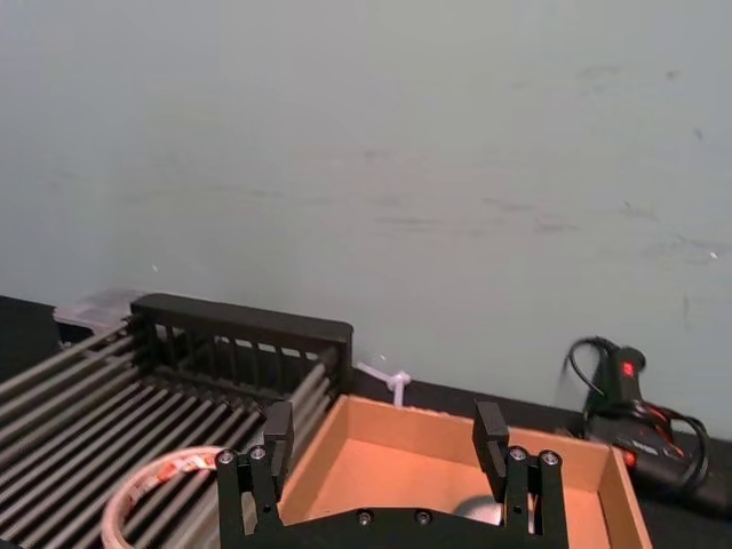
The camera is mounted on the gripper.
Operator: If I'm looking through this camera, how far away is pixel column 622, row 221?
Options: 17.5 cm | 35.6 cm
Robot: 35.6 cm
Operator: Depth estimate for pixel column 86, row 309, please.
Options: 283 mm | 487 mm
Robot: 487 mm
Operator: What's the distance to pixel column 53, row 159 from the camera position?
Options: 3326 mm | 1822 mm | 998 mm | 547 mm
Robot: 547 mm
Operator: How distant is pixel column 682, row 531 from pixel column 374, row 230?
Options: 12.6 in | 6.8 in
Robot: 12.6 in
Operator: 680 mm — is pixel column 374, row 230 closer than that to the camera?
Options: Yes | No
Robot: Yes
